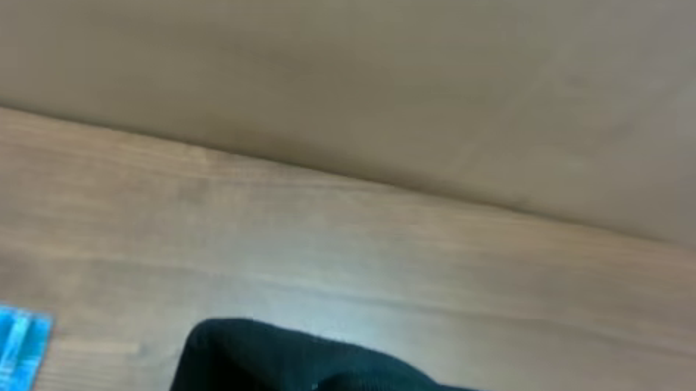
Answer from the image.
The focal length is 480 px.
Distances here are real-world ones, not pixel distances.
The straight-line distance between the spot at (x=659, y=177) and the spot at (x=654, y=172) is 1.6 centimeters.
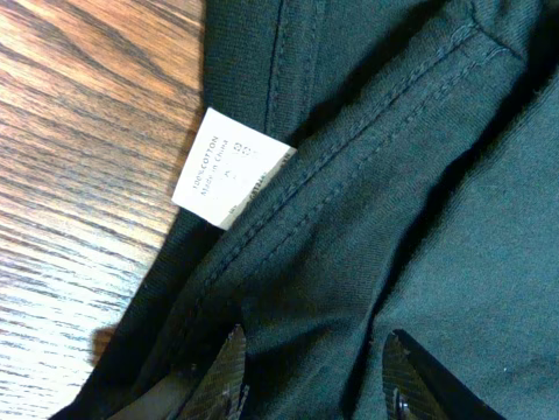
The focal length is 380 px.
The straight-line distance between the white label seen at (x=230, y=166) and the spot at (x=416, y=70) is 5.5 centimeters.
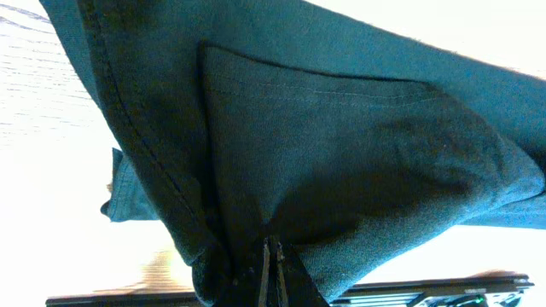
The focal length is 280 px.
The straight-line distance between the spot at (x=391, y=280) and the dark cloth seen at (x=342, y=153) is 36.6 centimeters.
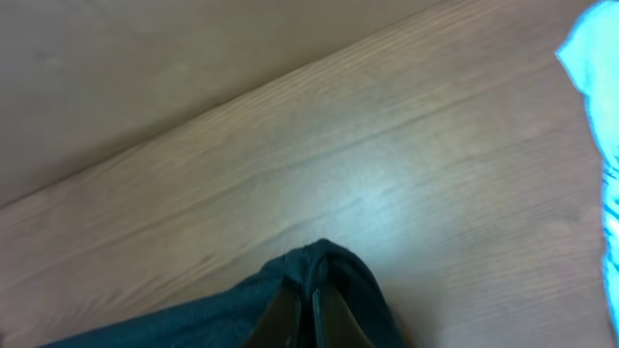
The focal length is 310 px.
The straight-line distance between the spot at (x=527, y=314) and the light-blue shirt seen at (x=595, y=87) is 32.1 centimeters.
